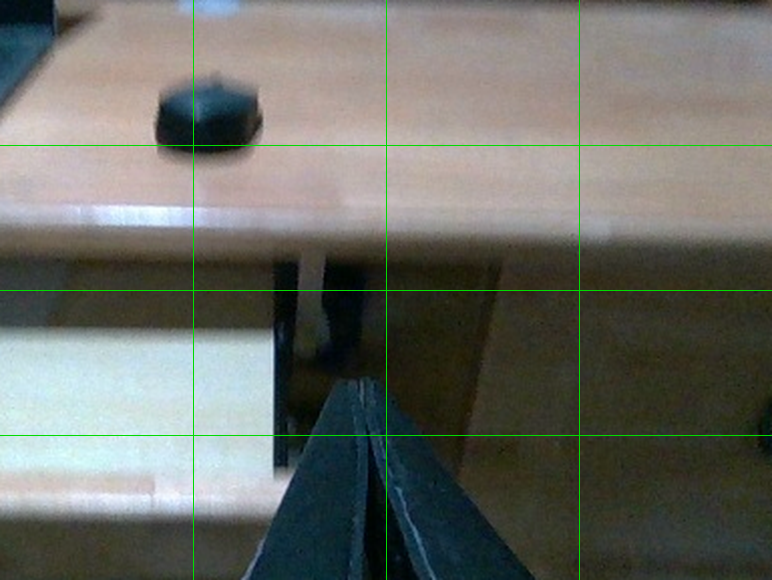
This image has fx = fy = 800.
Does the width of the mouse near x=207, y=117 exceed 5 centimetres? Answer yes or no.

Yes

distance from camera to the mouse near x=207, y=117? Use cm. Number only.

46.7

